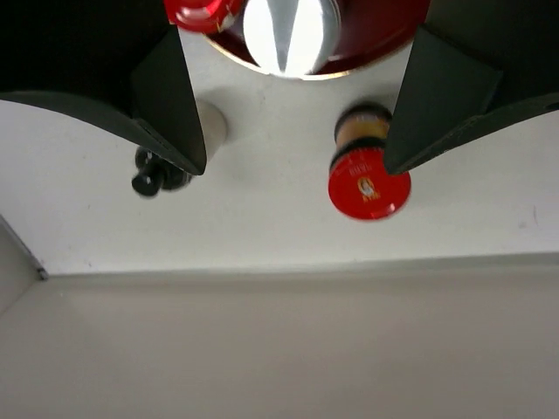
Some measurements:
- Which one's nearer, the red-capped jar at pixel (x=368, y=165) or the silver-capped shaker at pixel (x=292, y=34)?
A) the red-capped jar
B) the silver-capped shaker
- B
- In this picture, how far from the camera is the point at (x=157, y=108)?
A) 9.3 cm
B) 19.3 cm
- A
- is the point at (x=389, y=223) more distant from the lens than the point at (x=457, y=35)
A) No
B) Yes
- B
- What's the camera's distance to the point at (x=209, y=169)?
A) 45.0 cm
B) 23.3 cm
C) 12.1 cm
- A
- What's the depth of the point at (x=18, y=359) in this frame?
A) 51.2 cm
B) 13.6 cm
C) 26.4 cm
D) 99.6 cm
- A
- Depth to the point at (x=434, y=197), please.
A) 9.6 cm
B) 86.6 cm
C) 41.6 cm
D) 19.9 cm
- C
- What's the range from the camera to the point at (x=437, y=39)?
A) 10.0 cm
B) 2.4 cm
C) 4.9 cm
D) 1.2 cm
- A
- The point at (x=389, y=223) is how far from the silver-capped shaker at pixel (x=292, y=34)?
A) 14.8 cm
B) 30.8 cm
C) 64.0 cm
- B
